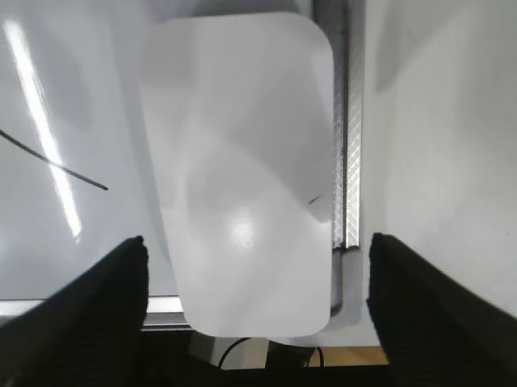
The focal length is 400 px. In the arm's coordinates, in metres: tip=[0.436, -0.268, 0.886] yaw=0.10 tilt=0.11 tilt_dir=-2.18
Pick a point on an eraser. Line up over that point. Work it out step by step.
Eraser: at (241, 169)
Where the gripper would land: (259, 222)
Offset right in the image ~ -0.006 m
Offset up in the image ~ 0.020 m
Image right, in the arm's axes = (cos(yaw), sin(yaw)) = (cos(0.10), sin(0.10)) = (0.995, 0.100)
Image up, in the arm's axes = (-sin(yaw), cos(yaw)) = (-0.100, 0.995)
Move = offset right * image right + offset up * image up = -0.006 * (0.995, 0.100) + 0.020 * (-0.100, 0.995) = (-0.008, 0.019) m
New position = tip + move = (0.436, -0.268) + (-0.008, 0.019) = (0.428, -0.249) m
Distance to move = sqrt((-0.008)**2 + 0.019**2) = 0.021 m
Already lined up (within 0.02 m)? 0.021 >= 0.02, so no
